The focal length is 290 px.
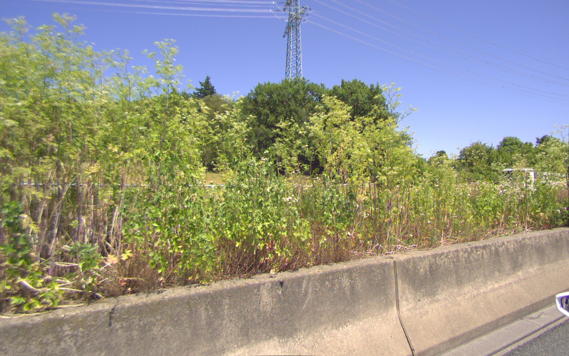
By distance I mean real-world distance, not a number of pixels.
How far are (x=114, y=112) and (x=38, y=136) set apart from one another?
2.73 feet

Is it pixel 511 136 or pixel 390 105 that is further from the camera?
pixel 511 136

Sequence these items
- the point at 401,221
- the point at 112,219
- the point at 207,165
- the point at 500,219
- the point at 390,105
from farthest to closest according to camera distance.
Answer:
the point at 207,165
the point at 500,219
the point at 401,221
the point at 390,105
the point at 112,219

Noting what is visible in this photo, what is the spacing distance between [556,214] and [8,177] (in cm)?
746

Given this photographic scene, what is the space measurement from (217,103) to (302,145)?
96cm

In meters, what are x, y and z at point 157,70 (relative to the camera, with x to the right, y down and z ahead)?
(-0.90, -0.73, 2.03)

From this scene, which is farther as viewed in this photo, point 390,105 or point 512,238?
point 512,238

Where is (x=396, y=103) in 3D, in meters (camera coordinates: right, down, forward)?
(1.21, -0.81, 3.22)

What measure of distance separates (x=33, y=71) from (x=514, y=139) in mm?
85296

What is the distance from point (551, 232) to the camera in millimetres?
4397

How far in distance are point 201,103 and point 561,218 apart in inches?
236

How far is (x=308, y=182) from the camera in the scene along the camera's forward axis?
142 inches

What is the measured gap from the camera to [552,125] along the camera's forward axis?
18.8 ft

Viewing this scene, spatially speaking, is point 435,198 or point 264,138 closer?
point 435,198

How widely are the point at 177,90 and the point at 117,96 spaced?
73 centimetres

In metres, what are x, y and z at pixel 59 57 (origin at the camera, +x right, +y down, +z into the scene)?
(-1.53, -0.79, 1.96)

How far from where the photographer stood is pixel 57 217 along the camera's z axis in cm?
250

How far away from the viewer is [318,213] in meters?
3.03

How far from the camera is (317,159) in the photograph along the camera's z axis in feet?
9.98

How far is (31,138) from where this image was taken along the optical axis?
1841 mm

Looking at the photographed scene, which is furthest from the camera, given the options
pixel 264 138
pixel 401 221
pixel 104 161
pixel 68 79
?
pixel 264 138

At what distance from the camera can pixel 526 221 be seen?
4751mm

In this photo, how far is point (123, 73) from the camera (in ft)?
7.91
